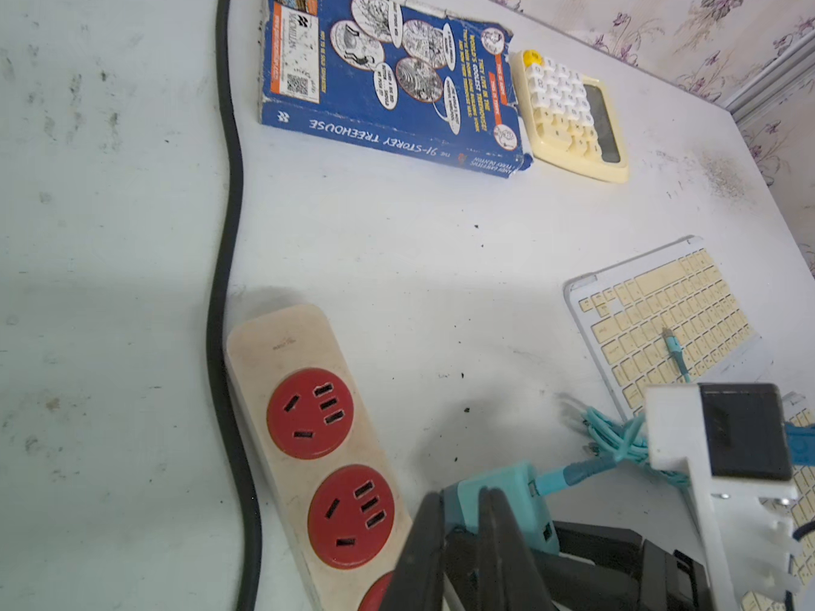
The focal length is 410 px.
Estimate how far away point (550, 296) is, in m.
0.320
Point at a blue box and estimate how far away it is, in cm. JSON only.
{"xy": [383, 73], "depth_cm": 28.9}
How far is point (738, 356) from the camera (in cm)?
40.7
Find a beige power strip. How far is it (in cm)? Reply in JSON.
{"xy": [330, 474], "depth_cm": 17.5}
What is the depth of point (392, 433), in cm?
22.2
